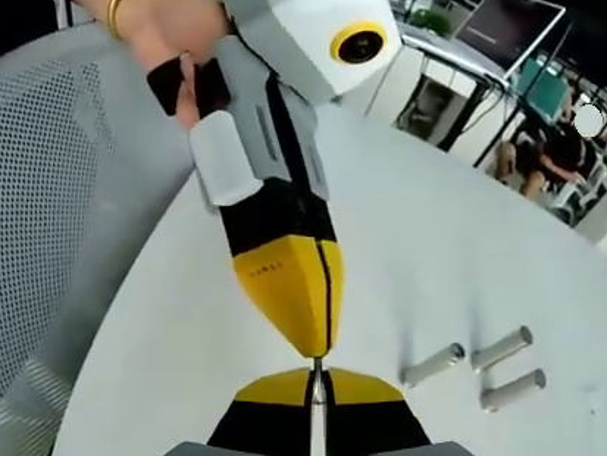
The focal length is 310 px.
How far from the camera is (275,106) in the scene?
130 millimetres

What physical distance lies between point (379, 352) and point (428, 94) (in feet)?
7.860

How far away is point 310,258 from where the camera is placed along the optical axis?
0.113 meters

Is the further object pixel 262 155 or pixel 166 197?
pixel 166 197

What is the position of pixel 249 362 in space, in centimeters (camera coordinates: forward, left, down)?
(19.6, 3.7, 9.1)

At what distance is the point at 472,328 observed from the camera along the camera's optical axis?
0.902ft

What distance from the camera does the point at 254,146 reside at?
11.1cm

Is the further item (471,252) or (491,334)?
(471,252)

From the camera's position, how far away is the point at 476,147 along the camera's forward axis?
182.8 centimetres

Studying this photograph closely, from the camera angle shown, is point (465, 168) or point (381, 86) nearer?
point (465, 168)

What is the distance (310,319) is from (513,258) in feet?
1.379

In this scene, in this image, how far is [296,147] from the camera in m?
0.132

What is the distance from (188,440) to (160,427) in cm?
1.9

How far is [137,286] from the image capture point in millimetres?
204

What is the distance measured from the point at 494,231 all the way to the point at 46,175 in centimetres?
54.0

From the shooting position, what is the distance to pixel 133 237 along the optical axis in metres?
0.249

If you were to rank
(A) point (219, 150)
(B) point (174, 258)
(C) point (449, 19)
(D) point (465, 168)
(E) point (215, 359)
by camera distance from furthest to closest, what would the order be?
(C) point (449, 19) → (D) point (465, 168) → (B) point (174, 258) → (E) point (215, 359) → (A) point (219, 150)

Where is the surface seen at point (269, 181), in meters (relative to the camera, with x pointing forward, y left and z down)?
(0.111, 0.012, -0.017)

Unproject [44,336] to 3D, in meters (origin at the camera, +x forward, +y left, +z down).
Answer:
(0.175, 0.209, 0.087)

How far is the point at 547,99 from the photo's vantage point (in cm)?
120.3

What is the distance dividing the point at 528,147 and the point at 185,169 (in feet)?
7.665

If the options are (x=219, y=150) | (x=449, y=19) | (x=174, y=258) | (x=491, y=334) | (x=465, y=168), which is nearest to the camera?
(x=219, y=150)

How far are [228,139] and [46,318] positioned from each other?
0.211m
